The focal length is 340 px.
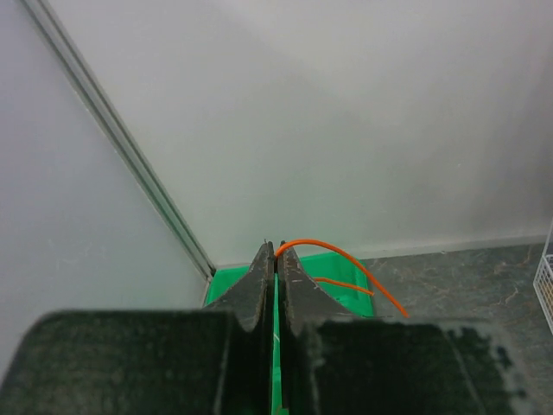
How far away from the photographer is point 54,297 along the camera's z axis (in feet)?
1.63

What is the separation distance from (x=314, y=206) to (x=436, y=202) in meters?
0.25

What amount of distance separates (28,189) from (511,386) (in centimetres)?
59.2

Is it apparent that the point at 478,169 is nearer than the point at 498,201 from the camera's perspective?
Yes

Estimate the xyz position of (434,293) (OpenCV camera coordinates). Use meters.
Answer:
(0.297, 0.166, 0.657)

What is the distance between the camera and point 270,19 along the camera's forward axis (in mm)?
497

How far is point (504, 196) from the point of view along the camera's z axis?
65.0 cm

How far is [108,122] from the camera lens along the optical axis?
2.027ft

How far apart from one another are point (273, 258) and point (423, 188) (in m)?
0.61

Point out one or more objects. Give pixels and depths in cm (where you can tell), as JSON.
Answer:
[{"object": "side wall", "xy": [52, 217], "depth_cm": 50.8}, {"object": "orange wire", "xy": [355, 263]}, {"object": "green divided bin", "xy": [234, 280]}]

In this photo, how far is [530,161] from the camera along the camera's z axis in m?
0.60

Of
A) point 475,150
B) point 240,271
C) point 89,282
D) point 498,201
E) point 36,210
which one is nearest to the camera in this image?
point 36,210

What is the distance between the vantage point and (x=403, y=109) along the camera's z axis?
56.3 centimetres

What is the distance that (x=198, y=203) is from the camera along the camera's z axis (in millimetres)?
759

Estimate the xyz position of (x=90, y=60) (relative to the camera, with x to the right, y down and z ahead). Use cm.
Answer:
(-32.5, -25.0, 56.9)

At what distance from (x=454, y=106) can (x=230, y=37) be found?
1.236ft

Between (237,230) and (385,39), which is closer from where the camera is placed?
(385,39)

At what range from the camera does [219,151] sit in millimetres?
660
